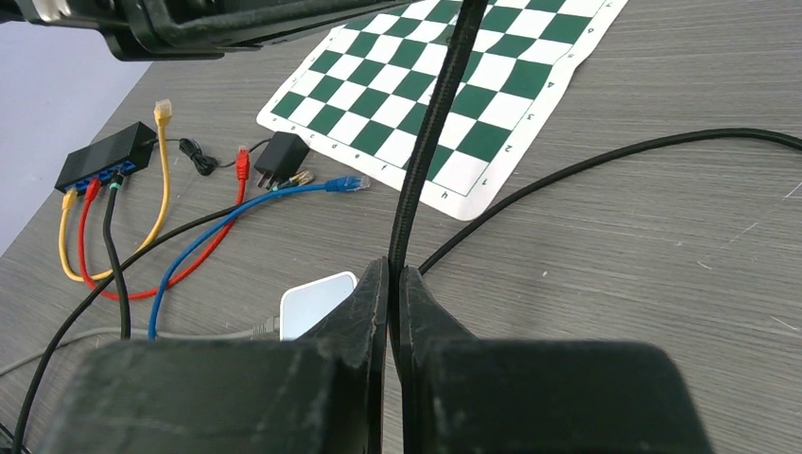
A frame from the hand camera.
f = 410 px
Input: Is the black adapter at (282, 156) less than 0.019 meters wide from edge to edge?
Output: no
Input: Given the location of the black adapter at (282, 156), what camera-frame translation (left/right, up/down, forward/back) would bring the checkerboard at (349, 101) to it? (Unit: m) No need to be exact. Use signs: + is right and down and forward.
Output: [-0.06, 0.07, -0.04]
